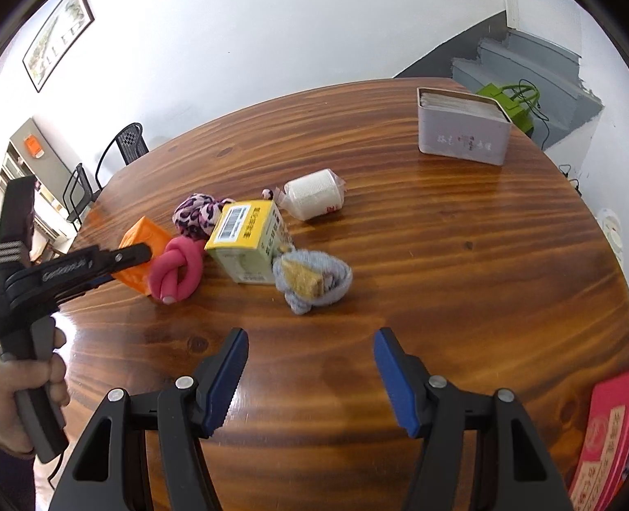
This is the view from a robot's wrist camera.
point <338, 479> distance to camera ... 10.6 cm
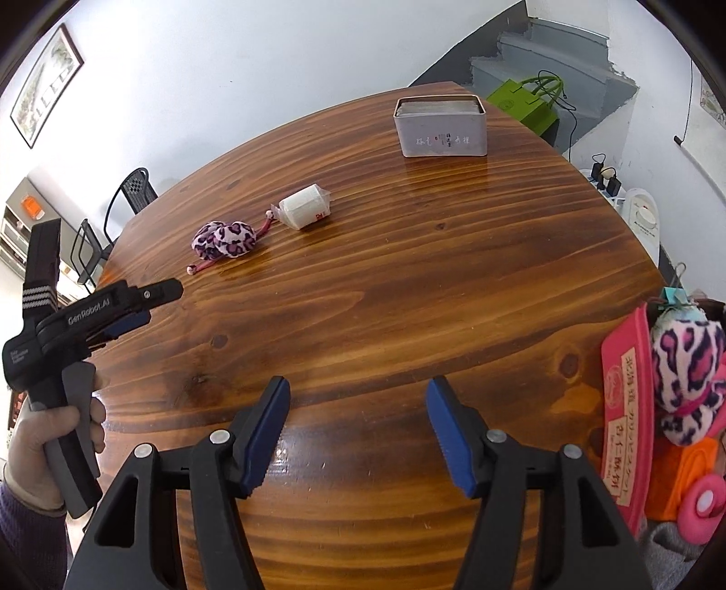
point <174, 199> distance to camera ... 50.9 cm
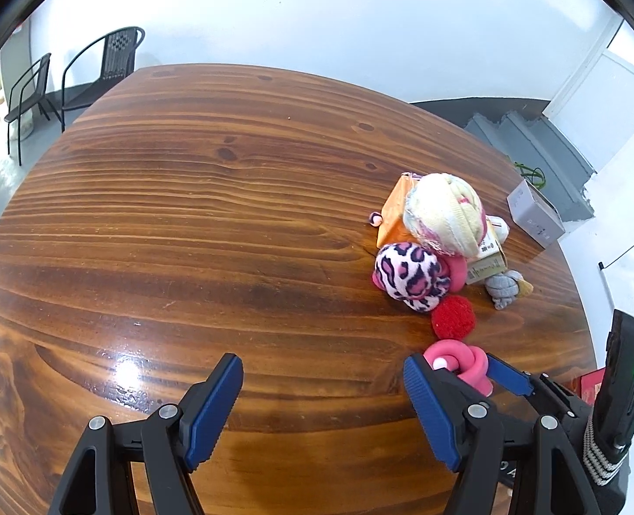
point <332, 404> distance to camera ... 16.4 cm
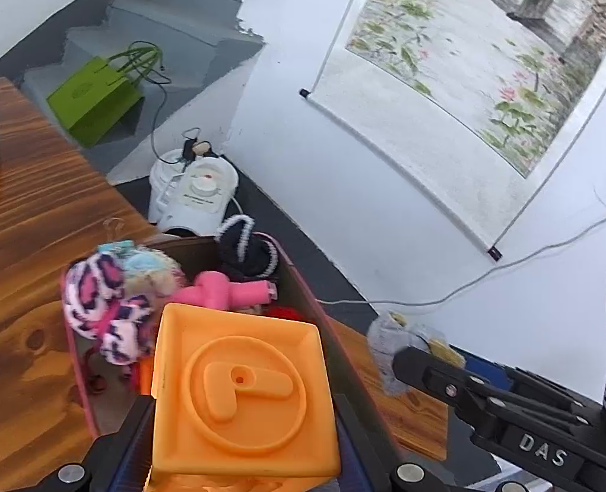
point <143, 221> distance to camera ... 35.2 cm
